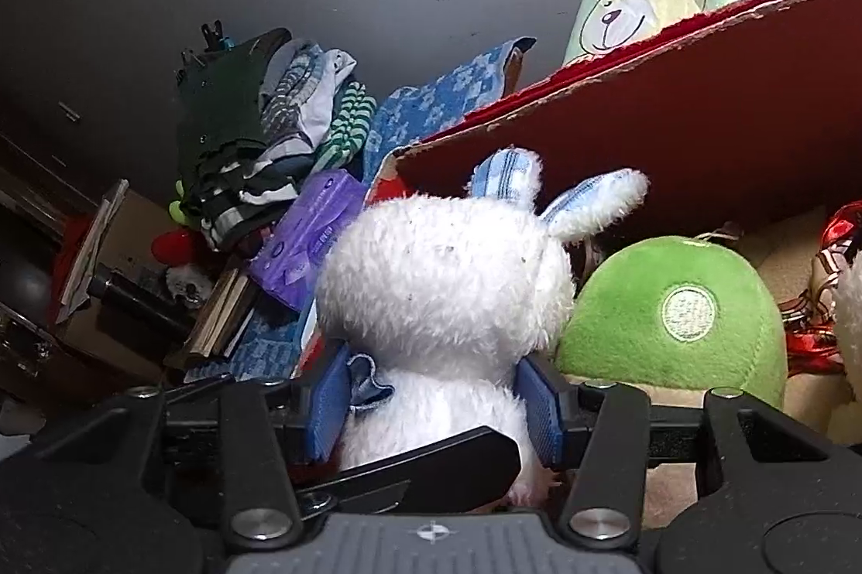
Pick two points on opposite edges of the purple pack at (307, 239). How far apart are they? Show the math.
True size ≈ 15.1 cm
Edges: (271, 294), (350, 175)
Apparent size = √((350 − 271)² + (294 − 175)²) = 143 px
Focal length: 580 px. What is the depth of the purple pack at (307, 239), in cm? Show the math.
Depth = focal length × true size / apparent size = 580 × 15.1 / 143 = 61.2 cm
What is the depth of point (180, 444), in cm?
8.1
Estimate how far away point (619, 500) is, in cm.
6.1
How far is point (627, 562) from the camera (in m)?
0.049
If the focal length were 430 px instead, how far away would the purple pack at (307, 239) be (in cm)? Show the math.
Depth = focal length × true size / apparent size = 430 × 15.1 / 143 = 45.4 cm
